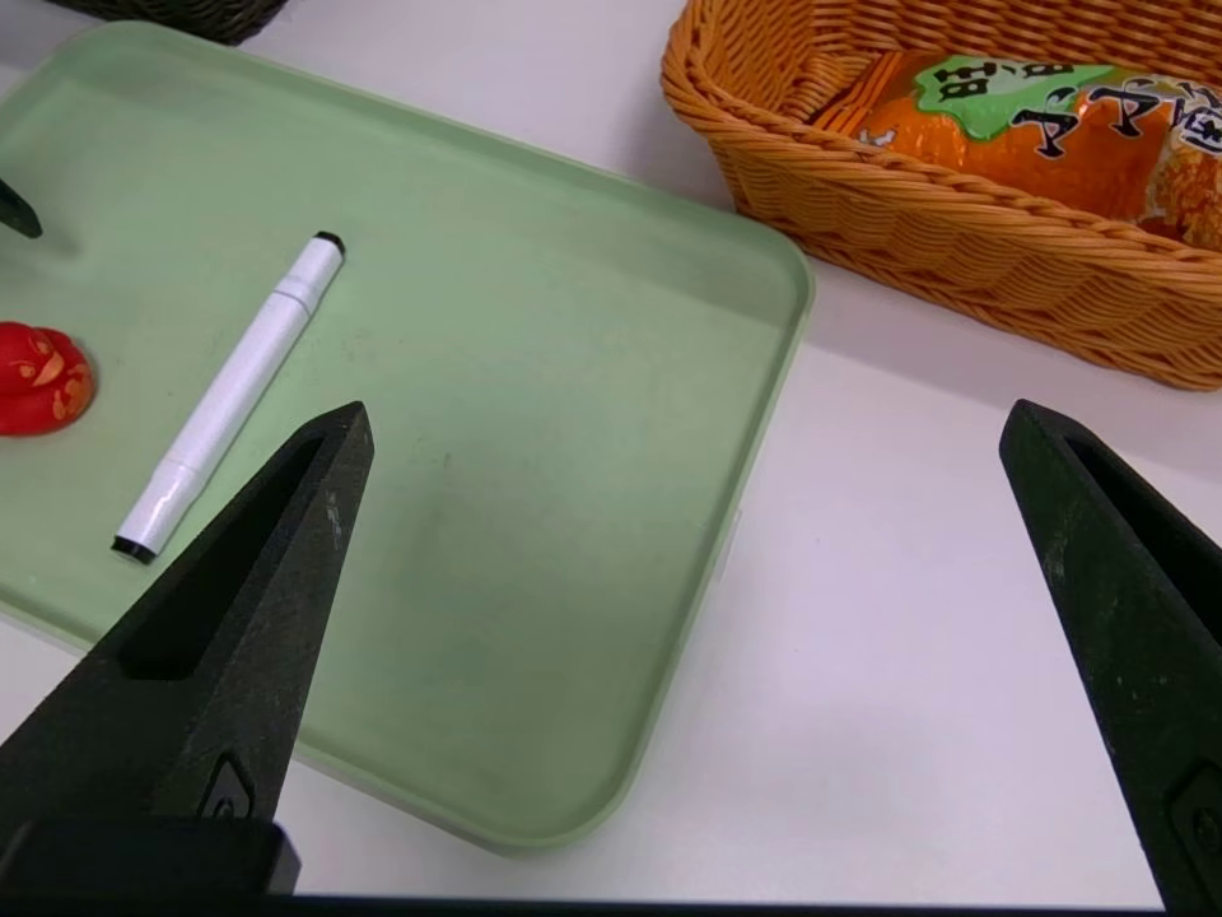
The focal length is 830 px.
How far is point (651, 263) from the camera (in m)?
0.365
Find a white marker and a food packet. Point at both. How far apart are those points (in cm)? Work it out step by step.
White marker: pixel (234, 390), depth ≈ 31.2 cm
Food packet: pixel (1151, 150), depth ≈ 30.0 cm
Gap in the image plane ≈ 35.1 cm
Depth gap = 31.2 - 30.0 = 1.2 cm
Total distance = √(gap in the image plane² + depth gap²) = √(35.1² + 1.2²) = 35.1 cm
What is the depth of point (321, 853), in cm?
25.6
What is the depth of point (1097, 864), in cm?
26.3
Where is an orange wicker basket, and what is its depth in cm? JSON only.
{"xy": [1162, 310], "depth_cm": 29.5}
